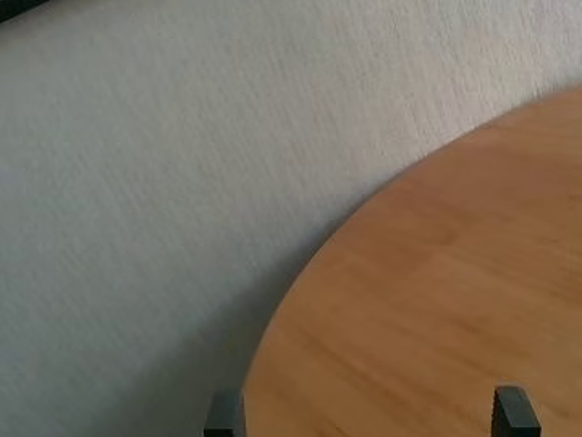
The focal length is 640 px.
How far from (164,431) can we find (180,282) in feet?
0.491

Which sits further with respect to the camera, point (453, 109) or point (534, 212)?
point (453, 109)

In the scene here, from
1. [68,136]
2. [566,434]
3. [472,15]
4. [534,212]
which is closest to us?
[566,434]

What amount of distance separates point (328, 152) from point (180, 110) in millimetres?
128

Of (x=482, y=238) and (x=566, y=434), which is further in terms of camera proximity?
(x=482, y=238)

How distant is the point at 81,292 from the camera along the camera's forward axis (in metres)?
0.513

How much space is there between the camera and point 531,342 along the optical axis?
0.335 m

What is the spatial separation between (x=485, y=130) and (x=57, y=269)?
37.6 centimetres

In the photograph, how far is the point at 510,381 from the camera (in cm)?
31.9

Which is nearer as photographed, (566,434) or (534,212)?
(566,434)

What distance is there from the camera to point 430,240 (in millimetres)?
452

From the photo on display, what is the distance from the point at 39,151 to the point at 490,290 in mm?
327

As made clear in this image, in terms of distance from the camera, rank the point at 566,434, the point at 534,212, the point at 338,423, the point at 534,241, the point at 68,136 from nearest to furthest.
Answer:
1. the point at 566,434
2. the point at 338,423
3. the point at 534,241
4. the point at 534,212
5. the point at 68,136

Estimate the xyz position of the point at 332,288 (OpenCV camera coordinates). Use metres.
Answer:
(0.030, 0.050, 0.453)

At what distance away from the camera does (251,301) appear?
56.2cm

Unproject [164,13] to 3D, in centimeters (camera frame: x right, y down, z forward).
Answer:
(-8.9, -14.5, 45.6)

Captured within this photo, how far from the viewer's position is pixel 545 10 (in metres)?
0.544

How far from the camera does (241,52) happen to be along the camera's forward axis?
48.1 centimetres

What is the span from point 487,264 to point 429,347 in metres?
0.077

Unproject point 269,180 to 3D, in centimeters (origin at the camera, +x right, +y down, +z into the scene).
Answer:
(-1.7, -3.1, 52.6)

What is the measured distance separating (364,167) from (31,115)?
263mm

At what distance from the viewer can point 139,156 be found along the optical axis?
1.599 feet

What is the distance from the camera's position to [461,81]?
1.790 feet
